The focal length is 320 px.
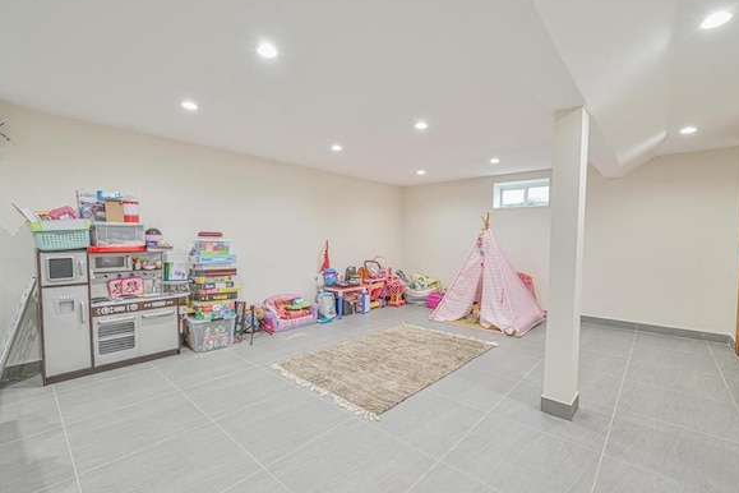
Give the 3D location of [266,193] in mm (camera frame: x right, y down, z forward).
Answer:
(-1649, -841, 5272)

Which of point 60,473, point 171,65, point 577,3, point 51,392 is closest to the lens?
point 577,3

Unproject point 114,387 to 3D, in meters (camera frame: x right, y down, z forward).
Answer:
(-2.38, 1.33, 3.06)

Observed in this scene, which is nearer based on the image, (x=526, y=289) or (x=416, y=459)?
(x=416, y=459)

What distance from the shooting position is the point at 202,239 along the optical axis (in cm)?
432

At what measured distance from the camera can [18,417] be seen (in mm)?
2553

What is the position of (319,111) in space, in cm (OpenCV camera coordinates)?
(-48, -132, 323)

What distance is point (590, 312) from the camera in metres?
5.27

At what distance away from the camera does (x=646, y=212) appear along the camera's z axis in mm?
4780

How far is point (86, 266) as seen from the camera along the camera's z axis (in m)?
3.31

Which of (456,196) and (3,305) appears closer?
(3,305)

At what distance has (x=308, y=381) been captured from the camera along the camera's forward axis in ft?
10.4

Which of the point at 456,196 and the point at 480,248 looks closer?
the point at 480,248

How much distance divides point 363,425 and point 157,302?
2.82m

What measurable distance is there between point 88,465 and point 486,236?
5259 millimetres

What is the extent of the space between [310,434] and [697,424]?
9.70 ft

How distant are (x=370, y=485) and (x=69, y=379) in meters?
3.24

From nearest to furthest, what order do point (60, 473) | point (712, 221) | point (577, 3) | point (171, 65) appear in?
point (577, 3), point (60, 473), point (171, 65), point (712, 221)

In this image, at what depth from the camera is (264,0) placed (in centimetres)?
173

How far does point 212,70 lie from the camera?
2.50 metres

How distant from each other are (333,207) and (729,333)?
20.5 feet

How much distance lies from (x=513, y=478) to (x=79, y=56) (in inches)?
156

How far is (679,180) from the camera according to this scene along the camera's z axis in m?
4.53
